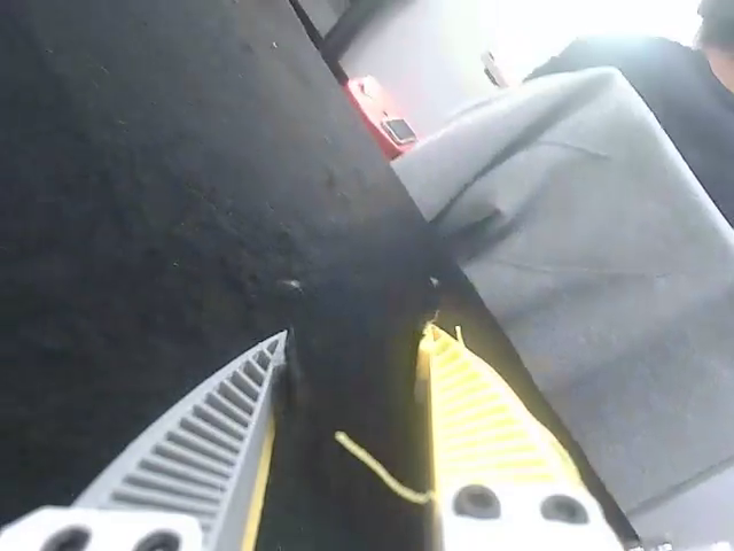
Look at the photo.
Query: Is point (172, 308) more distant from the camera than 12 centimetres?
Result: yep
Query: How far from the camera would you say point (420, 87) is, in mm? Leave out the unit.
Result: 2419
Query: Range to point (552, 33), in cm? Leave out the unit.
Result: 214.7
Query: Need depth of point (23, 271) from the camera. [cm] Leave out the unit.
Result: 19.7
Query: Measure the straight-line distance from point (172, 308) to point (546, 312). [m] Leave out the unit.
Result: 0.521
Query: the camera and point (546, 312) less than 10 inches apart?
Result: nope
